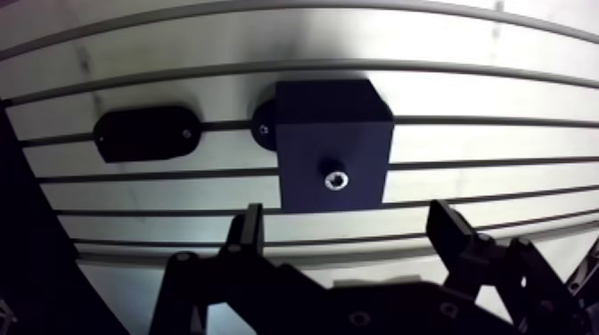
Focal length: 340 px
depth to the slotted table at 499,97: 26.5 cm
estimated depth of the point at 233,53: 24.6 cm
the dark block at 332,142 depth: 21.4 cm
